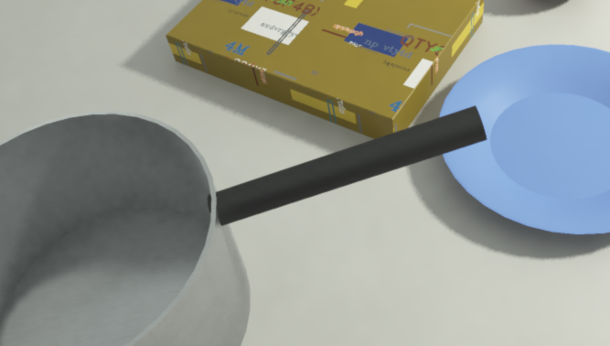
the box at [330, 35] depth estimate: 62.7 centimeters.
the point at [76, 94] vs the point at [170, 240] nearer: The point at [170, 240].
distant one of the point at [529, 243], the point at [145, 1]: The point at [145, 1].
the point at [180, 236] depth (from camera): 55.3 centimeters.
